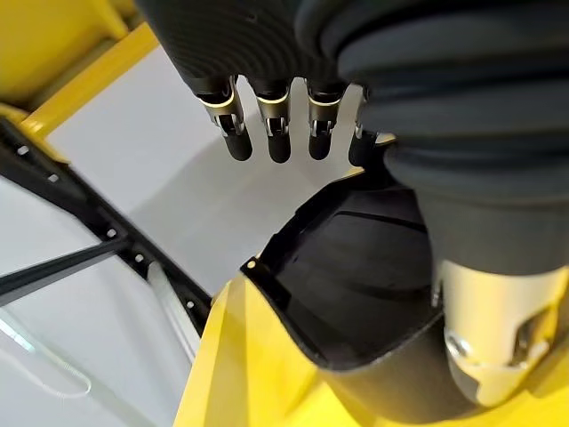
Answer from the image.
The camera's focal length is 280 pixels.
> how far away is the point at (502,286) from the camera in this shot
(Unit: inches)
2.5 in
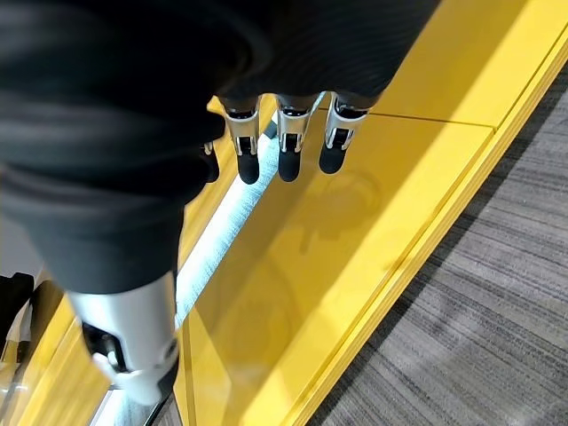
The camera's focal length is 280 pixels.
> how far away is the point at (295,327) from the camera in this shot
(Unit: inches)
15.1 in
